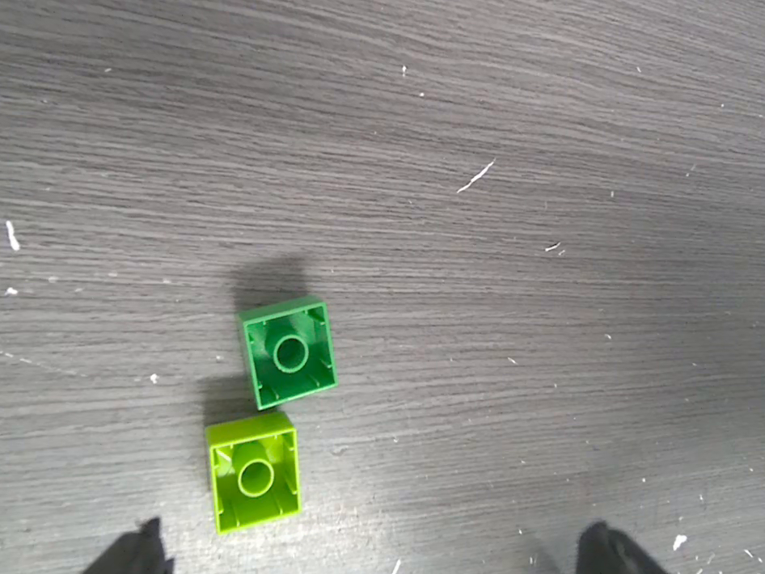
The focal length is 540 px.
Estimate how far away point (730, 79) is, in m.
0.31
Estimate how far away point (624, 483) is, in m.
0.30
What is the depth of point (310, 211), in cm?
22.5
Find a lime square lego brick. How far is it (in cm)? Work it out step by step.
Location: (252, 449)
Edge pixels: (211, 476), (298, 467)
Span in pixels = √((298 − 211)² + (476 − 467)²) = 87 px
Real span ≈ 3.3 cm
Depth = focal length × real span ÷ span in pixels = 540 × 3.3 ÷ 87 = 20.5 cm
